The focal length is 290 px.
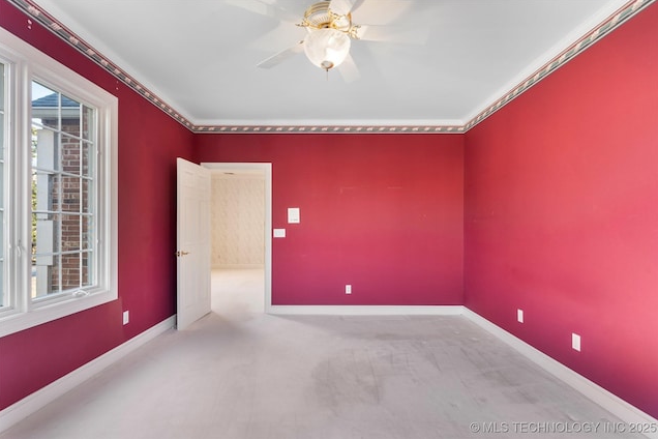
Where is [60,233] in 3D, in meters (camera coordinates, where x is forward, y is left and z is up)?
(2.12, 1.98, -0.10)

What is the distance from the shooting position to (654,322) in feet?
5.36

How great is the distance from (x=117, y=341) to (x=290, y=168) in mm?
2644

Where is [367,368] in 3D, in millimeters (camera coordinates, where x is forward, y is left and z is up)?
(2447, -329, -1260)

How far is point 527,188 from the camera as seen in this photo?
2.67 meters

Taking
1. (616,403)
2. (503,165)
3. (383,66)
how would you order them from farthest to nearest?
(503,165) > (383,66) > (616,403)

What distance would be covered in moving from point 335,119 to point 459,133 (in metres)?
1.73

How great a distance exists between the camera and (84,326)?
218 centimetres

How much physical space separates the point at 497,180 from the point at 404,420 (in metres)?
2.56

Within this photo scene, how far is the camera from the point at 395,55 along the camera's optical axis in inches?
93.2

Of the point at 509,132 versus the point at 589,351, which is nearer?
the point at 589,351

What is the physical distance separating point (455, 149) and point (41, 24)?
13.8 ft

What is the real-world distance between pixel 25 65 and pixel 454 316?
469 centimetres

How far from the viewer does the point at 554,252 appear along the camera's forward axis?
2363 millimetres

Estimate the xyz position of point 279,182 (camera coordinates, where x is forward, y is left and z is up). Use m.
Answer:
(3.96, 0.68, 0.51)

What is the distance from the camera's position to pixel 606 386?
75.2 inches

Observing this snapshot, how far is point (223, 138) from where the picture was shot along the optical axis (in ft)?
13.0

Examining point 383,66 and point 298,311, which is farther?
point 298,311

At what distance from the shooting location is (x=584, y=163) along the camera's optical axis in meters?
2.07

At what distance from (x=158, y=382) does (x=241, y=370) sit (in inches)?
23.9

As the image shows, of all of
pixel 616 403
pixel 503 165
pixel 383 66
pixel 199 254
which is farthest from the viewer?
pixel 199 254

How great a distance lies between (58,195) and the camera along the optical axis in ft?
6.91

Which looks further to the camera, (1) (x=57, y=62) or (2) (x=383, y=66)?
(2) (x=383, y=66)
